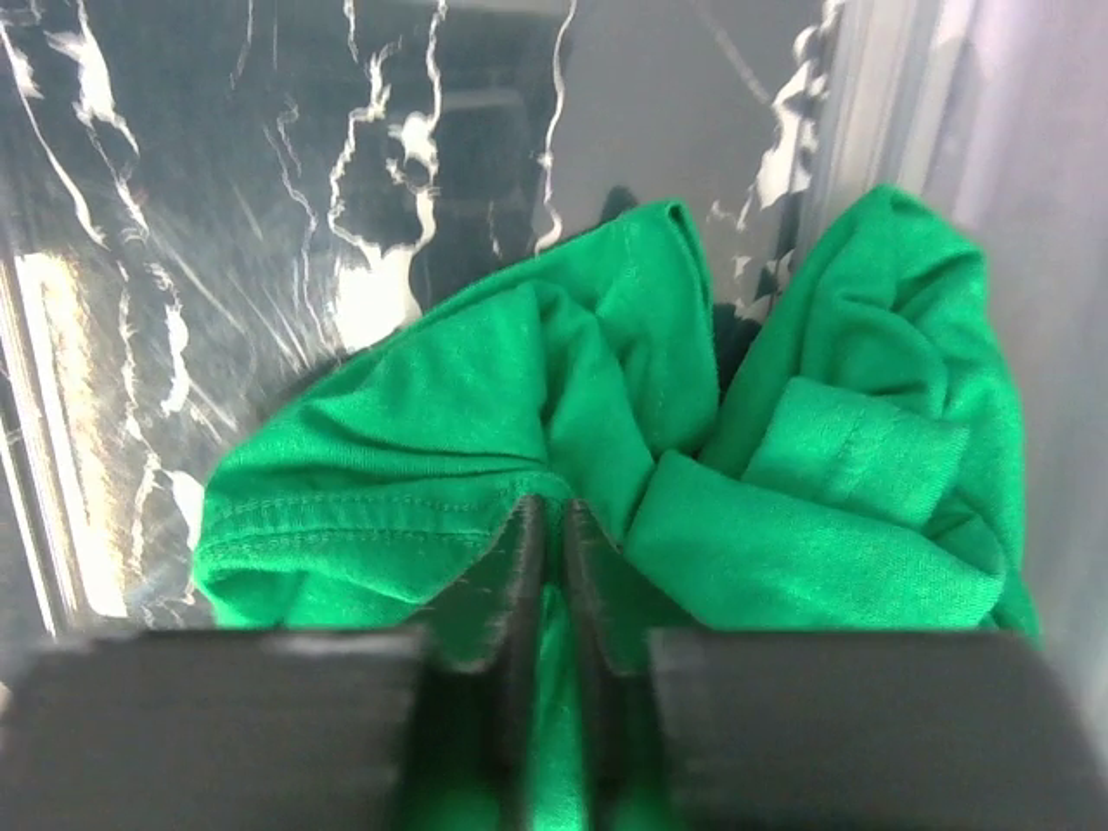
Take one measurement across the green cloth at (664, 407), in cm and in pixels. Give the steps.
Actual span ~ 15.9 cm
Edge pixels: (291, 404), (1018, 410)
Span in the image = sqrt((1018 - 291)**2 + (410 - 404)**2) = 727 px
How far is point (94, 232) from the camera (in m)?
0.15
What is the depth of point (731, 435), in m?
0.15
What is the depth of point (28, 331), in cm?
15.2
